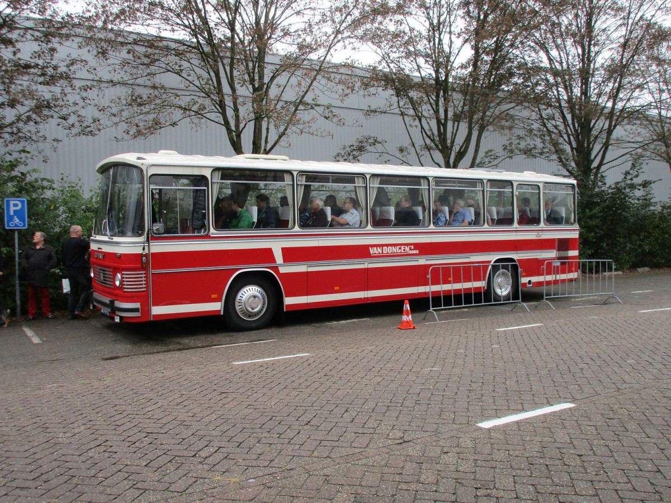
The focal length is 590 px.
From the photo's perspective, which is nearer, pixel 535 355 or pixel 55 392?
pixel 55 392

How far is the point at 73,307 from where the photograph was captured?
11922mm

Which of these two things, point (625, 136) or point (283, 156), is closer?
point (283, 156)

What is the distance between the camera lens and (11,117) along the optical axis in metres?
15.1

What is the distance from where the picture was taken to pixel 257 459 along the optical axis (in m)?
4.31

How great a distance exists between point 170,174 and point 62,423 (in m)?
5.10

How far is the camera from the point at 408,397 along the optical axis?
228 inches

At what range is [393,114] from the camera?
2291 centimetres

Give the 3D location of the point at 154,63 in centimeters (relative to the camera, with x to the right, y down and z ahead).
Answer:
(-493, -509, 1595)

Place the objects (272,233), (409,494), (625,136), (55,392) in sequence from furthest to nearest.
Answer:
(625,136) → (272,233) → (55,392) → (409,494)

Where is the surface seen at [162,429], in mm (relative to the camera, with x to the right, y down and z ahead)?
(-1457, 1505, 4961)

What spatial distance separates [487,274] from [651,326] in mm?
4163

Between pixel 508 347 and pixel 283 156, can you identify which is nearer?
pixel 508 347

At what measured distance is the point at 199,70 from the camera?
56.9 ft

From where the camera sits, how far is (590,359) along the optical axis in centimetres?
734

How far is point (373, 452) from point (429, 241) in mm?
8555

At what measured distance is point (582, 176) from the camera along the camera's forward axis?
23.0m

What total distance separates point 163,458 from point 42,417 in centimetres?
174

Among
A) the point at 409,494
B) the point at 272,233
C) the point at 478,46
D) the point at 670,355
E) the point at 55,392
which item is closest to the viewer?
the point at 409,494

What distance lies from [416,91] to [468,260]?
8.09 metres

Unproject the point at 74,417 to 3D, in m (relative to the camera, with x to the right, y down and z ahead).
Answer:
(-2.38, 1.51, 5.34)

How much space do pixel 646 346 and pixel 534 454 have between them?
476 centimetres

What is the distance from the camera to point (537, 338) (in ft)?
29.2
